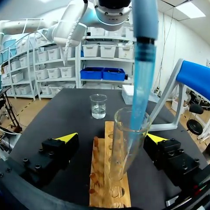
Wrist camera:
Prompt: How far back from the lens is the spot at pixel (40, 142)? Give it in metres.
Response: approx. 0.237 metres

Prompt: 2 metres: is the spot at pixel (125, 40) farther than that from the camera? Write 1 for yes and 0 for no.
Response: 0

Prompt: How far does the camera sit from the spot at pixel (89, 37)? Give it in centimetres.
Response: approx. 131.3 centimetres

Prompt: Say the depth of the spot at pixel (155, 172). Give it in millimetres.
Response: approx. 167 millimetres

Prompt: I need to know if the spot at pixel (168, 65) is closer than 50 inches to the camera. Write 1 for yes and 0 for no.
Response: 0

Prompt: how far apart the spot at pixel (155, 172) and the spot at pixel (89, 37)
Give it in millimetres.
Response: approx. 1843 millimetres

